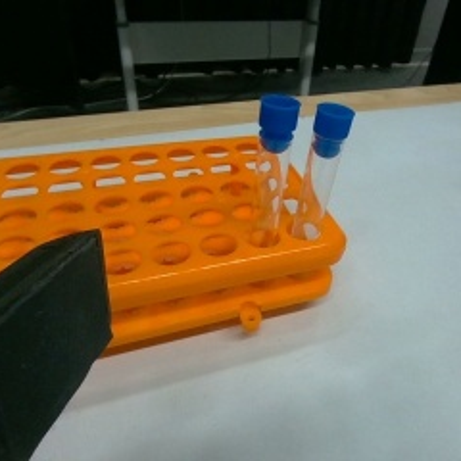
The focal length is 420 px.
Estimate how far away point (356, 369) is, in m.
0.211
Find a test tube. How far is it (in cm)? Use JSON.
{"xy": [333, 118], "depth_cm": 17.1}
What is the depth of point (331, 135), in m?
0.176
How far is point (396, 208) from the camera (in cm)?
32.5
